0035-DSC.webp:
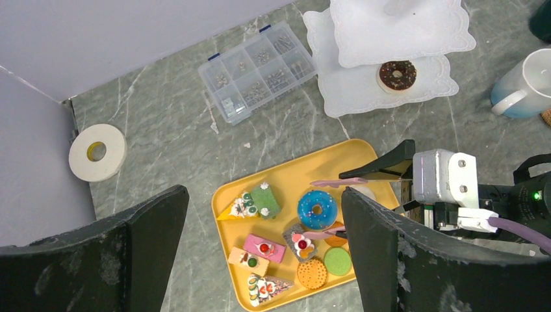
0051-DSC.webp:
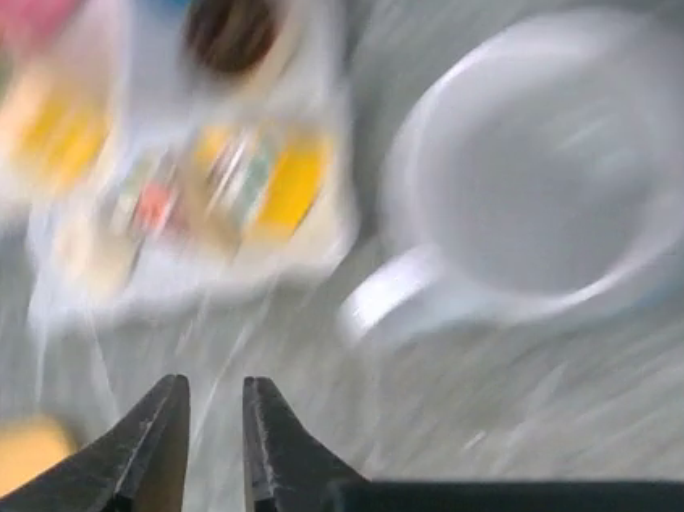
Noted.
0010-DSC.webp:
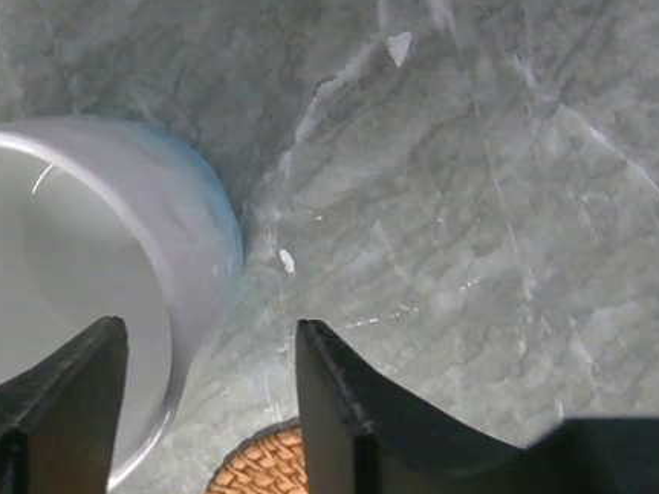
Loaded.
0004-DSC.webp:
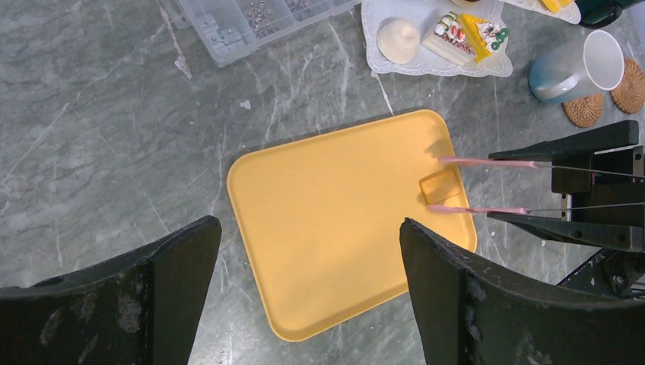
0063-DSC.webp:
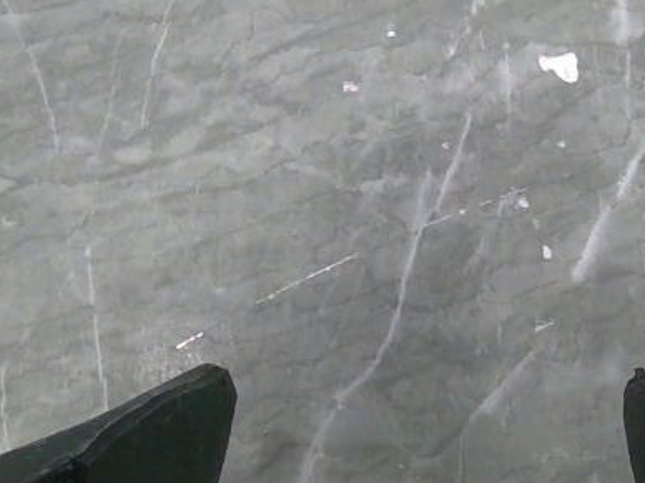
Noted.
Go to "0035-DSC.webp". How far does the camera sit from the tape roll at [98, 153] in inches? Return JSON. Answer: {"value_in": 22.5}
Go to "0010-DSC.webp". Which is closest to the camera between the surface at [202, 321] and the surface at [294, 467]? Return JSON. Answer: {"value": "surface at [202, 321]"}
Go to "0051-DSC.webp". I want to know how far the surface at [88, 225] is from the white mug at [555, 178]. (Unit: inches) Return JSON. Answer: {"value_in": 10.2}
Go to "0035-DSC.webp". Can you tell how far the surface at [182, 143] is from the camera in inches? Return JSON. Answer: {"value_in": 22.0}
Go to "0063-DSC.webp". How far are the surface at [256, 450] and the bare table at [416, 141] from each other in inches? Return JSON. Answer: {"value_in": 3.7}
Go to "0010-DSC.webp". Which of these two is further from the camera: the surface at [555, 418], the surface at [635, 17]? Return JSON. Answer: {"value": "surface at [555, 418]"}
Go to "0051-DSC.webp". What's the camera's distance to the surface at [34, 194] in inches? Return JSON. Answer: {"value_in": 10.6}
